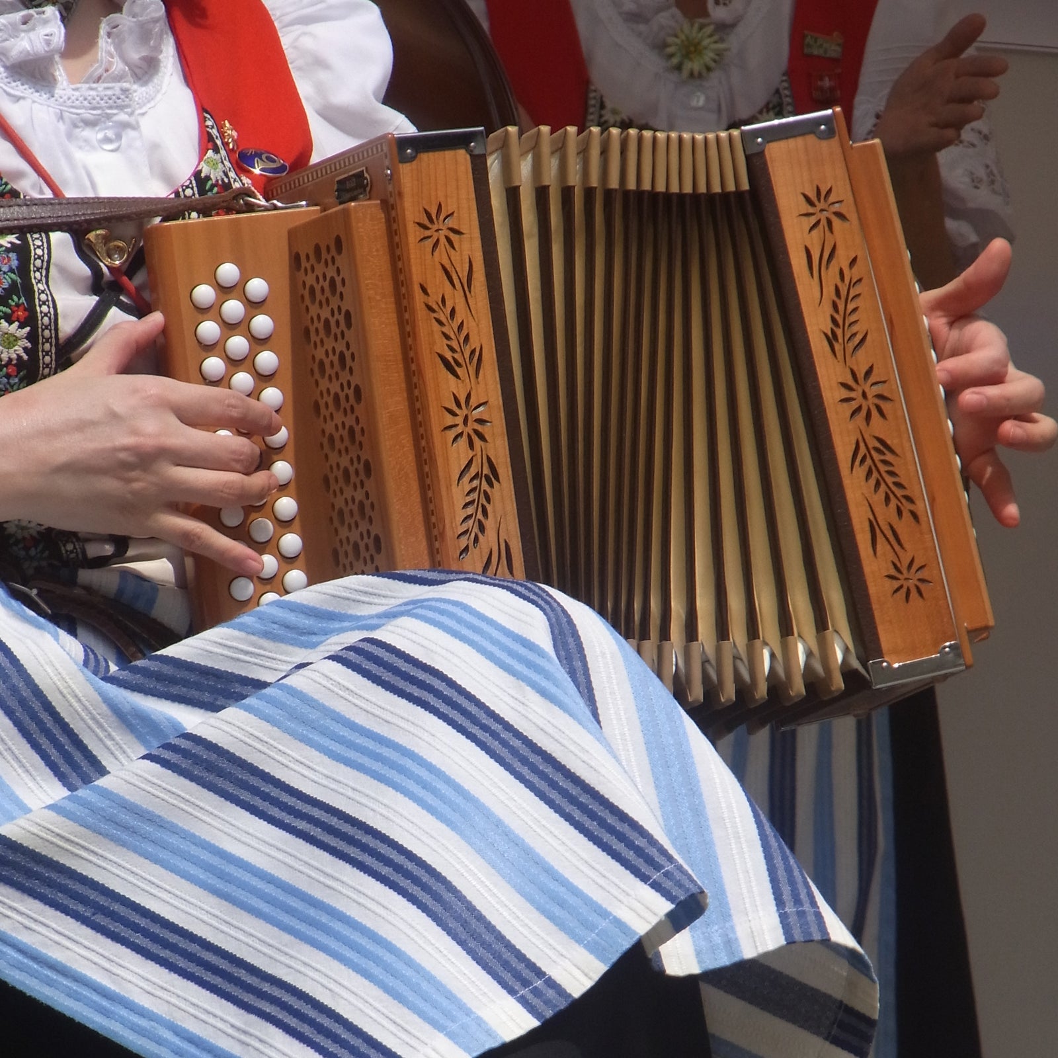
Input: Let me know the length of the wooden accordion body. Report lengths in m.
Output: 0.55 metres
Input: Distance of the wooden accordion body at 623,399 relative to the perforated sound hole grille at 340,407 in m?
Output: 0.18 metres
